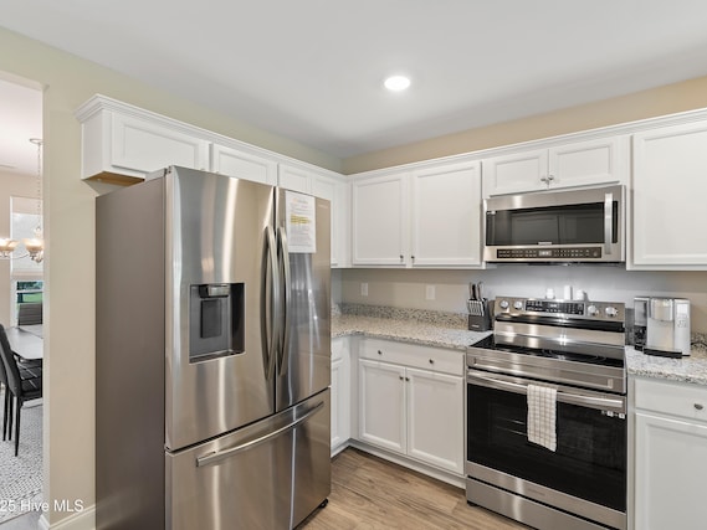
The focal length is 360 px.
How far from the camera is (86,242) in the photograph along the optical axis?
2.01m

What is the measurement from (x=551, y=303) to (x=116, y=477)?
2.65m

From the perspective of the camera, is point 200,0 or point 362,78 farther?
point 362,78

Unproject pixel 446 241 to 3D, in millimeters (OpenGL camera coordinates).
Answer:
(708, 178, -2717)

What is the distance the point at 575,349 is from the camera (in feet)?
7.10

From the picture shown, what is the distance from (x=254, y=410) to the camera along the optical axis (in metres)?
1.76

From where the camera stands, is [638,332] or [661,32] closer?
[661,32]

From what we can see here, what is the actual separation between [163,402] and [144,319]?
1.22ft

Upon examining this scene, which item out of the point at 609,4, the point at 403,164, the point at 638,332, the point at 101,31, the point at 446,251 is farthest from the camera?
the point at 403,164

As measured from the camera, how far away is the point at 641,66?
1.96 m

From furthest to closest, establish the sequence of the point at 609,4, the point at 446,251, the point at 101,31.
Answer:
the point at 446,251 → the point at 101,31 → the point at 609,4

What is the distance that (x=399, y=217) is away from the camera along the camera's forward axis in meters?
2.97

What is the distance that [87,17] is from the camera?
170 cm

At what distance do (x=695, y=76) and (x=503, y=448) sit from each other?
2.44 meters

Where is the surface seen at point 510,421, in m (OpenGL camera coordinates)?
(0.90, -0.90, -2.05)

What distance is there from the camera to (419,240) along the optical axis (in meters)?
2.86

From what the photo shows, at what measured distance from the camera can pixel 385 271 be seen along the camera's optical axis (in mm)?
3420

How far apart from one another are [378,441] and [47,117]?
9.13 feet

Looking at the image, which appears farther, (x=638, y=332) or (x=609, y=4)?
(x=638, y=332)

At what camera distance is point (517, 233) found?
7.73ft

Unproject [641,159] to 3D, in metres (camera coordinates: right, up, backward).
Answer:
(1.64, 0.60, -2.00)

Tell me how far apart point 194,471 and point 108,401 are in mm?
684

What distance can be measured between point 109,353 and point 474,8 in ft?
7.77
